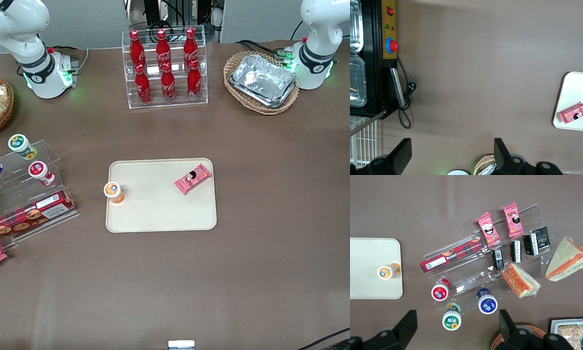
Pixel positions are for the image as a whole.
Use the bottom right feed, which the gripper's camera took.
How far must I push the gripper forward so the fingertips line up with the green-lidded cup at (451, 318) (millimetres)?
Measured along the approach axis, the fingertips are short of the green-lidded cup at (451, 318) by 232 mm.
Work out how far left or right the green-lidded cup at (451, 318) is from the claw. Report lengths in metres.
Taken left-right from the claw, the green-lidded cup at (451, 318) is located 0.039 m to the left.
